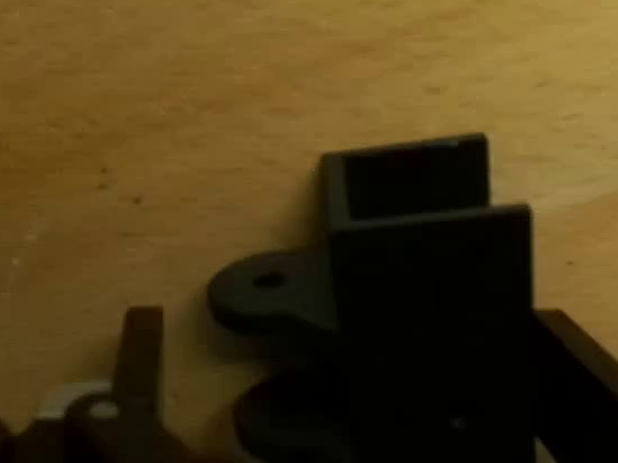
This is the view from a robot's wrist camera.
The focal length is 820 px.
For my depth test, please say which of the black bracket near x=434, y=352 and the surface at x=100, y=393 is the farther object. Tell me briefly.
Looks like the black bracket near x=434, y=352.
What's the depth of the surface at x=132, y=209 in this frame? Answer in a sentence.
I'd estimate 165 millimeters.
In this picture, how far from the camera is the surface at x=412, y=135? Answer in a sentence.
I'd estimate 159 millimeters.
